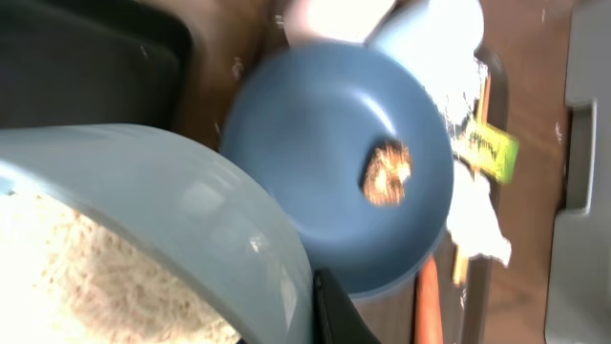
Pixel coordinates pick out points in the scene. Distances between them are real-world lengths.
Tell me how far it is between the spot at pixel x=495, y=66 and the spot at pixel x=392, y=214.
Looks like 24.6cm.

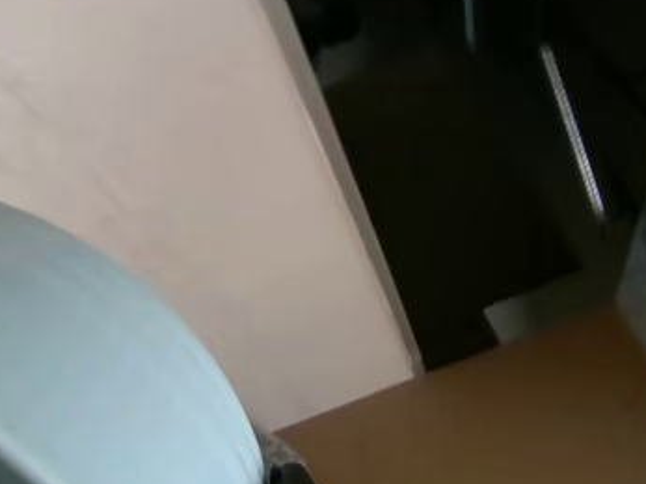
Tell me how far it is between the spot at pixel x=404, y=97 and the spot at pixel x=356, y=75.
Looks like 8.2cm.

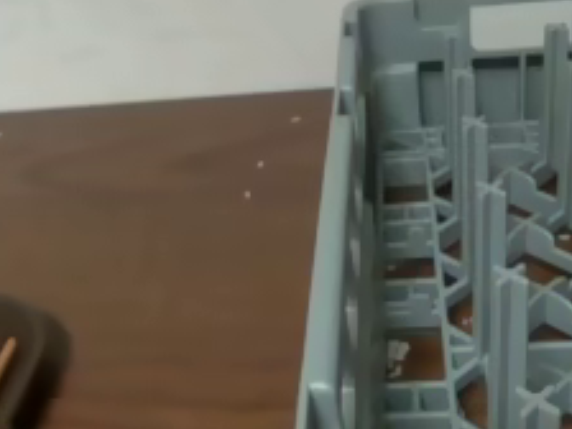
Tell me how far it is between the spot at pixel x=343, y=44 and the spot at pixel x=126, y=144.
Looks like 22.6cm.

